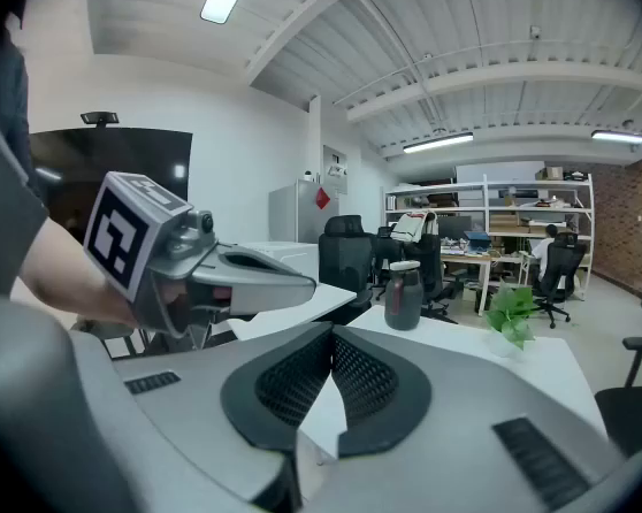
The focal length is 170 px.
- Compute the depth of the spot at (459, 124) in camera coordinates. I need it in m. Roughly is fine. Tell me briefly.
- It's roughly 1.9 m from the lens.
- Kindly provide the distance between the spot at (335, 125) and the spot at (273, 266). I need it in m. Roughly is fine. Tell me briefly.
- Just about 2.5 m.
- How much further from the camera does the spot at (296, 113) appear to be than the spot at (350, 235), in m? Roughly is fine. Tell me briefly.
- It's 0.5 m deeper.
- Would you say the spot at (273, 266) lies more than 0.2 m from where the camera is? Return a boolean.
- False
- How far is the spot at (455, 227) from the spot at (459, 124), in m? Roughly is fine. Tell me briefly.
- Looks like 1.8 m.
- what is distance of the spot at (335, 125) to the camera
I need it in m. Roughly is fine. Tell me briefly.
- Depth: 2.0 m.
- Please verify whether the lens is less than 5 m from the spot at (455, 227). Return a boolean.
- True
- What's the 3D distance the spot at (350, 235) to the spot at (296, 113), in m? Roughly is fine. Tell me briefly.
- roughly 1.8 m
